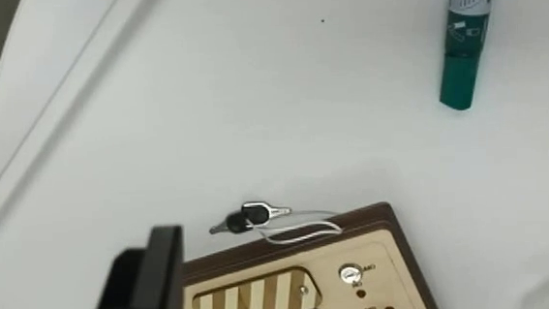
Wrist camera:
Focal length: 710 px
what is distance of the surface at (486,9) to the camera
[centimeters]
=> 37.5 centimeters
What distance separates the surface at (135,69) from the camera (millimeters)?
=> 423 millimeters
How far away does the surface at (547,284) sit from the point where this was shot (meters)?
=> 0.480 meters
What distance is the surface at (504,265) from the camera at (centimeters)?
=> 47.6 centimeters
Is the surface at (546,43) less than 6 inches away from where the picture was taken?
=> no
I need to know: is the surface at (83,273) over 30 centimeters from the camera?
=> yes
